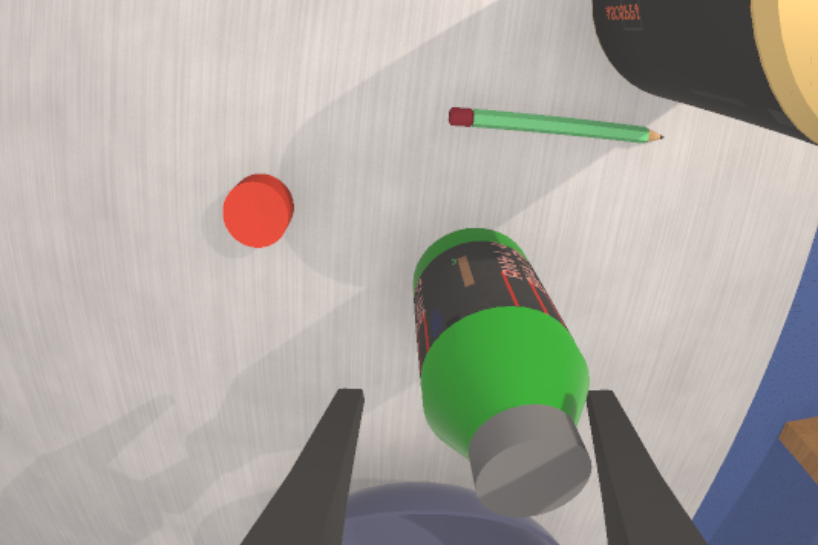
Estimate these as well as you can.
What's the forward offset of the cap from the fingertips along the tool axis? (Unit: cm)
7.3 centimeters

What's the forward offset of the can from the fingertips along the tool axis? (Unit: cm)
0.7 centimeters

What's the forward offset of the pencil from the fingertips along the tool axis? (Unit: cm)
9.9 centimeters

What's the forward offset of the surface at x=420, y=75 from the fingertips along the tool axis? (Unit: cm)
10.1 centimeters

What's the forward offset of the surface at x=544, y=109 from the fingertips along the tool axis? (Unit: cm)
10.6 centimeters

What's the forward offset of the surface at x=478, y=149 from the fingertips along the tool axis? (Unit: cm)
10.0 centimeters

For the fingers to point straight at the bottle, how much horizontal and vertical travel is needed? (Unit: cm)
right 0.7 centimeters and up 0.5 centimeters

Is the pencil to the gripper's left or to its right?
right

